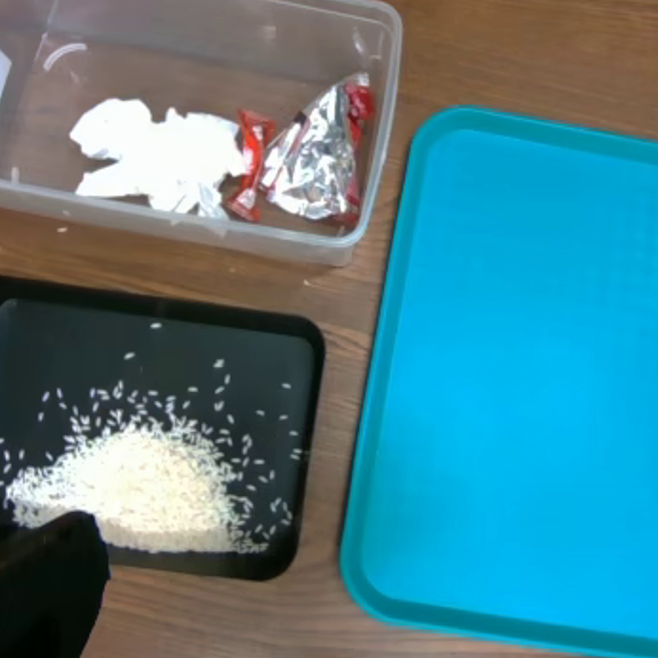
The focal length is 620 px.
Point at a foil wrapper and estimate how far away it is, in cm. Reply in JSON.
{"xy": [310, 185], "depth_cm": 49.1}
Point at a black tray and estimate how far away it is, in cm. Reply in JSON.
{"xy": [40, 337], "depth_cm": 47.5}
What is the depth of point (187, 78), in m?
0.523
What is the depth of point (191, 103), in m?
0.519
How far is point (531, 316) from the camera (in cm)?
50.8
